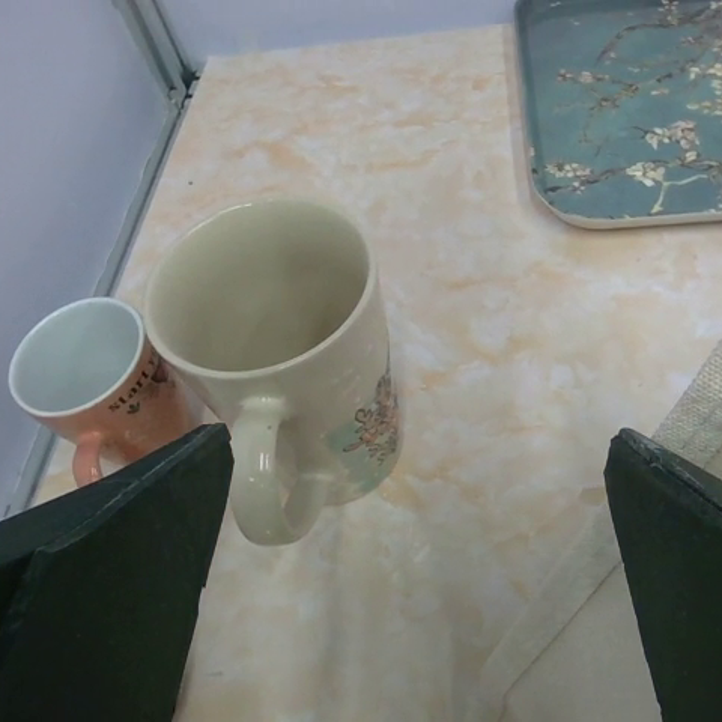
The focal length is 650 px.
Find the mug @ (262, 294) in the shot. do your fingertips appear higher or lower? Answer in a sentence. In the shot, the fingertips appear lower than the mug @ (262, 294).
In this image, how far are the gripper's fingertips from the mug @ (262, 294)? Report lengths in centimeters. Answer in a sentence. Right now, the mug @ (262, 294) is 18.1 centimeters from the gripper tips.
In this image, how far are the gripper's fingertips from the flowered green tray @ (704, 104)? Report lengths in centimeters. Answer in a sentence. Right now, the flowered green tray @ (704, 104) is 44.2 centimeters from the gripper tips.
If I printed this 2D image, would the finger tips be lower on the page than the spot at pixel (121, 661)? No.
